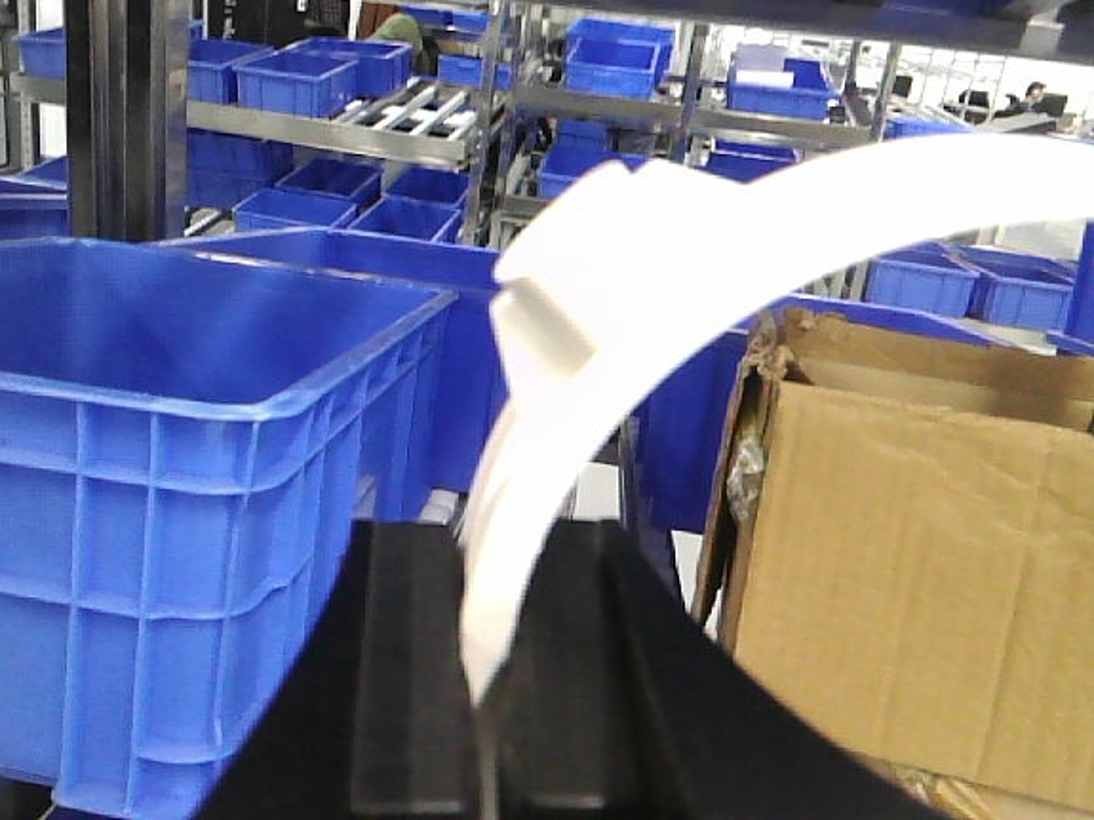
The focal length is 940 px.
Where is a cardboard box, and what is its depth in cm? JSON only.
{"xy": [897, 545], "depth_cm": 40.9}
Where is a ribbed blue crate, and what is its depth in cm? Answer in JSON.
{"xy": [124, 478], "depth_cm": 33.3}
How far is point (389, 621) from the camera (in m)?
0.091
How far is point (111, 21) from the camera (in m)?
0.943
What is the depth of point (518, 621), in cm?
9.4
